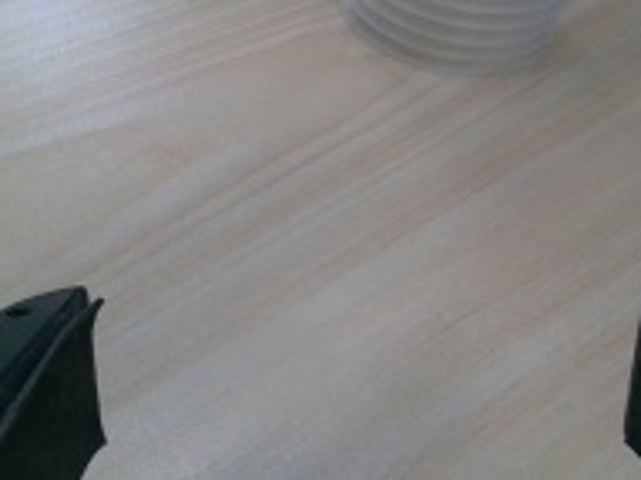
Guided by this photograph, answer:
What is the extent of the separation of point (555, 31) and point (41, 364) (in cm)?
21.1

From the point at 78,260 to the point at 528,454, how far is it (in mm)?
104

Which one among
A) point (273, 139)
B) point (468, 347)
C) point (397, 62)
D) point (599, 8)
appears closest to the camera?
point (468, 347)

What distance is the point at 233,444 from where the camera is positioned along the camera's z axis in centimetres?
13.8

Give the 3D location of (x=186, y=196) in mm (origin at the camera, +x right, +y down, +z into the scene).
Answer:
(-32, -10, 175)

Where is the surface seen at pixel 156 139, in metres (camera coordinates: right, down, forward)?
(-0.042, -0.026, 0.186)

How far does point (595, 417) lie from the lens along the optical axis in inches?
6.05

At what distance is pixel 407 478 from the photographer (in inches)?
5.46

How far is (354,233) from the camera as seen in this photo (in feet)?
0.576

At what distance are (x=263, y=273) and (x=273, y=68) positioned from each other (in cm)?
7.2

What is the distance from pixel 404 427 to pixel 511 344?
0.111 feet

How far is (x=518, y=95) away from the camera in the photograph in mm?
218

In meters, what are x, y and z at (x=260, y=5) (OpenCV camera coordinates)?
(-0.019, -0.072, 0.228)

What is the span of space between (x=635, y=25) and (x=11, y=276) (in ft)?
0.698

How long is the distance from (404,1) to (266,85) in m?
0.045

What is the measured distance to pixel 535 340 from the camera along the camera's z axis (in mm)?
164

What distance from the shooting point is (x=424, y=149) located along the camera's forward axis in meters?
0.198

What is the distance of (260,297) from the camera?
0.525ft

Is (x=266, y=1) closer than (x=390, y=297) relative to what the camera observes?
No

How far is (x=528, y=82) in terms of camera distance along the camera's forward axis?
0.730 feet

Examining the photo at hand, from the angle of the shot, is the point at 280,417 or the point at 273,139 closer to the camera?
the point at 280,417

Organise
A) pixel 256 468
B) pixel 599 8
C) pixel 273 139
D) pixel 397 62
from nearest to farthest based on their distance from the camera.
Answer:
pixel 256 468
pixel 273 139
pixel 397 62
pixel 599 8
